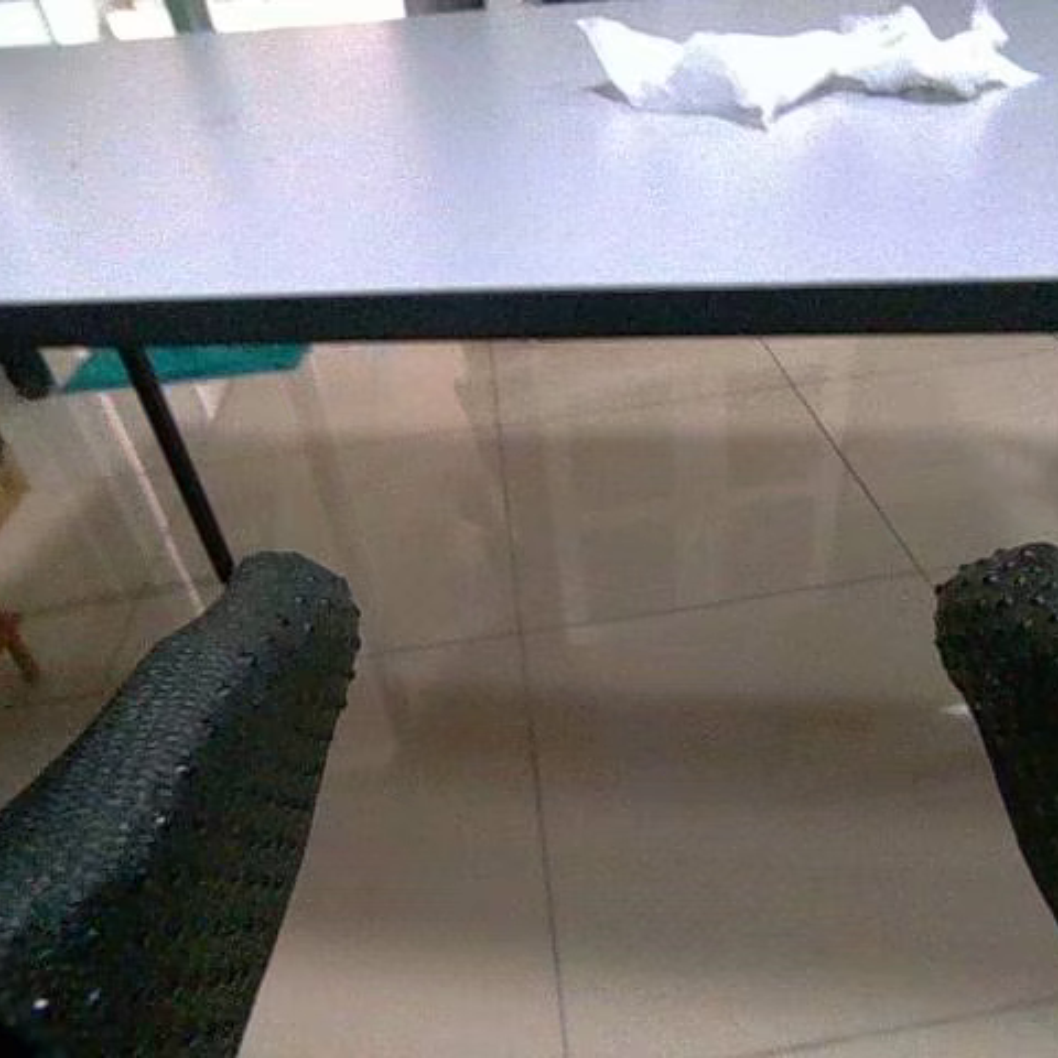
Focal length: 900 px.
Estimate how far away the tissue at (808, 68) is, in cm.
43.8
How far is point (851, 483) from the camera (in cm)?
125.8
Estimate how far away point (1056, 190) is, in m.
0.312
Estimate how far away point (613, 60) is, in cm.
46.8
